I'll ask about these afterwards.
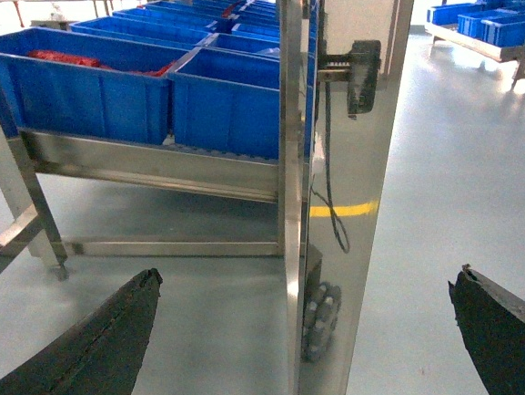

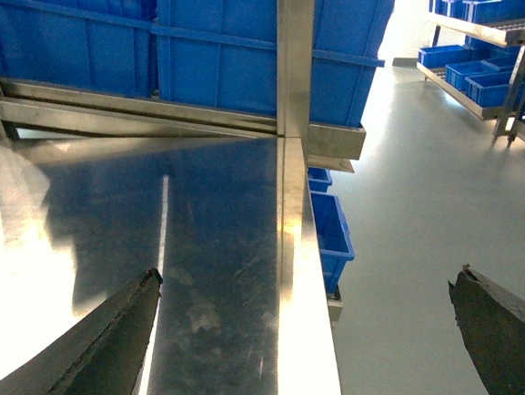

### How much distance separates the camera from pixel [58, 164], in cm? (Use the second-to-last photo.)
88.1

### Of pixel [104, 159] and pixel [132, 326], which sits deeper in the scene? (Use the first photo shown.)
pixel [104, 159]

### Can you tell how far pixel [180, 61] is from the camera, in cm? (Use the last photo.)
76.9

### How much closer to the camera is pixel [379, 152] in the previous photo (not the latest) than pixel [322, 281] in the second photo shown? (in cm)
22.2

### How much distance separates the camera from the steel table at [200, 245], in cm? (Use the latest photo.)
45.4

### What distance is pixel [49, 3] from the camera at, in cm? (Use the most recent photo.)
76.9

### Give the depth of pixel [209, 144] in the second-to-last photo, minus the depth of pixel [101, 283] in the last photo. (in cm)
50.2

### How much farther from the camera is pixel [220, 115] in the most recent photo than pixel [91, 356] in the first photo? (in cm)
70.8

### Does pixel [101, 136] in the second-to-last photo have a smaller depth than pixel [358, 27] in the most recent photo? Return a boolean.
false

